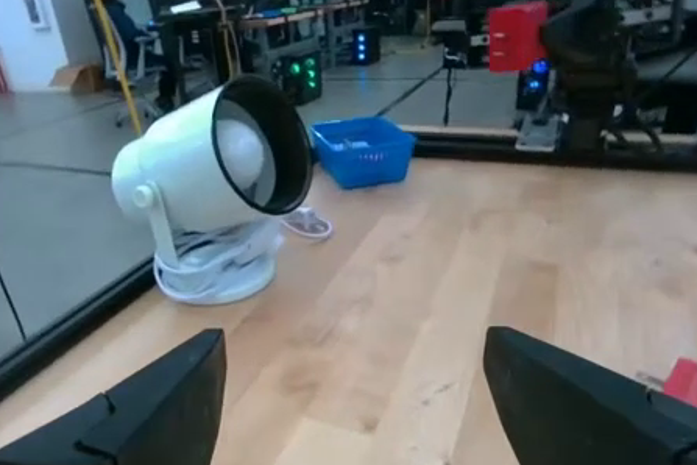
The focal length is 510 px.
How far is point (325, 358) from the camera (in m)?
0.375
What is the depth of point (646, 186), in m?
0.596
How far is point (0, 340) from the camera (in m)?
1.856
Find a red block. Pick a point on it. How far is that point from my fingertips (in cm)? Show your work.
Where the fingertips would meet: at (353, 344), depth ≈ 11.0 cm
Red block: at (515, 22), depth ≈ 39.6 cm
Ahead = object depth - fingertip depth = 39.6 - 11.0 = 28.6 cm
Right of the fingertips ≈ 15.5 cm
Down from the fingertips ≈ -20.4 cm
Distance = √(ahead² + right² + down²) = √(28.6² + 15.5² + (-20.4)²) = 38.4 cm
